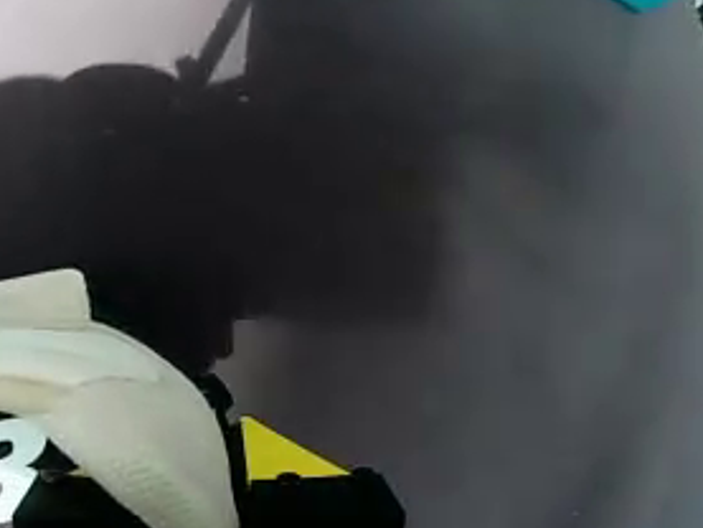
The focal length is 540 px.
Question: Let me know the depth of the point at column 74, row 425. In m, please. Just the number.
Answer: 0.069

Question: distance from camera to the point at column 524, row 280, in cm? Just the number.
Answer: 28.8

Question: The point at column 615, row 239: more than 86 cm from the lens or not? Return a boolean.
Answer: false

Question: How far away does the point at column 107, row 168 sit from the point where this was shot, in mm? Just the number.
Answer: 175

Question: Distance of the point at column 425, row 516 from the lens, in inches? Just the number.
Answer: 9.5

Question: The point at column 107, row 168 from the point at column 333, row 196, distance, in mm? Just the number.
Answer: 94

